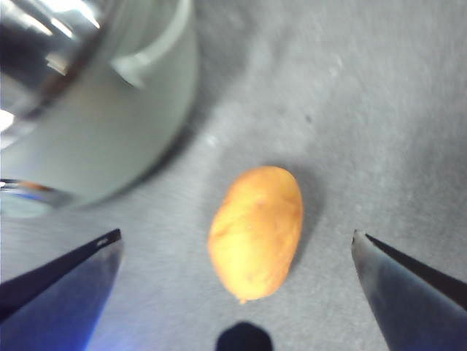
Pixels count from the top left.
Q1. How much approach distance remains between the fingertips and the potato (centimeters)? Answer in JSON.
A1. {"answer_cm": 6.9}

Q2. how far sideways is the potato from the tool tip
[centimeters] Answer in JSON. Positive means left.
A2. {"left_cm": -1.2}

